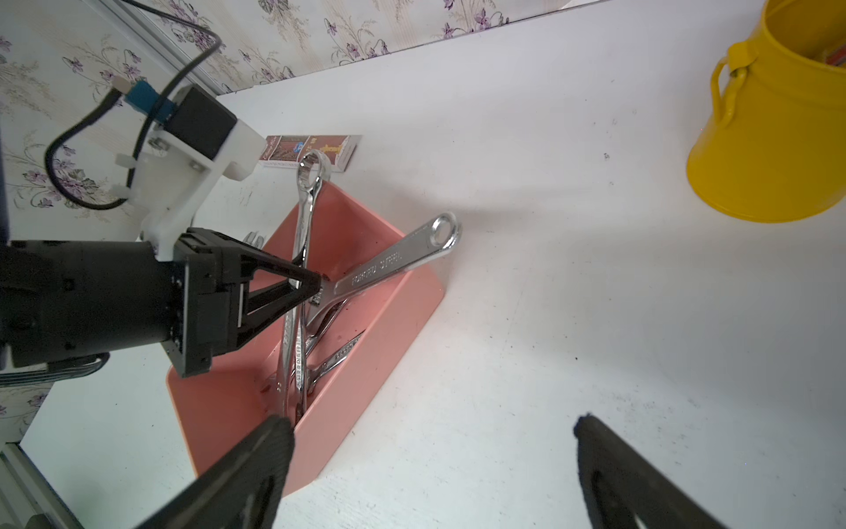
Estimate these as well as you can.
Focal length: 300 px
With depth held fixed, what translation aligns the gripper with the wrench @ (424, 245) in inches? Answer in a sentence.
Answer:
Adjust 0.0 inches to the left and 0.3 inches up.
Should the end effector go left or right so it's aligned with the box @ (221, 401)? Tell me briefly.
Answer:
Going by the photo, left.
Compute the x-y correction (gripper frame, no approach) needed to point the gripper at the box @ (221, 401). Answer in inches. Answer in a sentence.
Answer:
The alignment correction needed for the box @ (221, 401) in gripper coordinates is 8.0 inches to the left and 6.2 inches down.
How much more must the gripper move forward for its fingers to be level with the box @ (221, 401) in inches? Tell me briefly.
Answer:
Roughly 5.6 inches.
